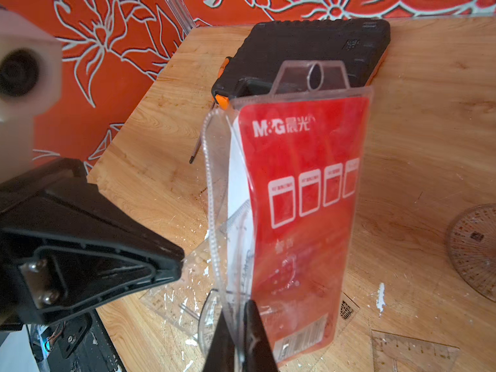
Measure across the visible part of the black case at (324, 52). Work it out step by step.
True size ≈ 27.5 cm
Endpoints: (229, 62), (386, 47)
Size in the image = √((386 - 229)² + (62 - 47)²) = 158 px
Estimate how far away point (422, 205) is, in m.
0.262
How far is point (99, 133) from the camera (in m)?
0.668
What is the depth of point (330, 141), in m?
0.096
